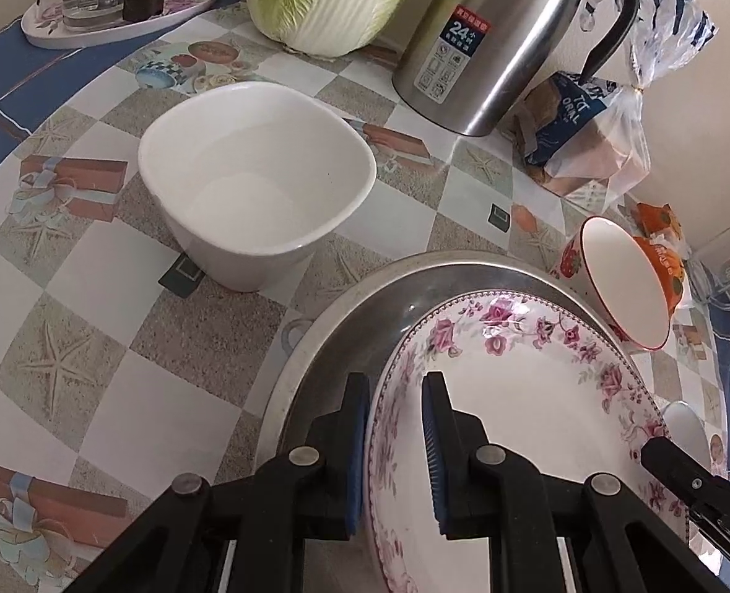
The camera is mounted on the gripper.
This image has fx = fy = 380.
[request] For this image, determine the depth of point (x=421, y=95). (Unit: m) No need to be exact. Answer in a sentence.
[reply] The distance from the camera to point (x=421, y=95) is 0.33 m.
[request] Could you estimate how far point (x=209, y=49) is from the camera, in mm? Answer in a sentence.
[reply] Point (x=209, y=49) appears at a camera distance of 282 mm.
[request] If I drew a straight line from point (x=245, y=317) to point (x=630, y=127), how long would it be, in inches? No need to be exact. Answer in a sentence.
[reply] A straight line from point (x=245, y=317) to point (x=630, y=127) would be 15 in long.
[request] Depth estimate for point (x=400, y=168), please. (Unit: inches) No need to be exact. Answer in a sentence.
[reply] Looking through the camera, point (x=400, y=168) is about 11 in away.
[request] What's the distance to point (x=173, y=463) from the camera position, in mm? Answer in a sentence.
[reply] The range from the camera to point (x=173, y=463) is 147 mm.
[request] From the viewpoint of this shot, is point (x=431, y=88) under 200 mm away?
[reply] no
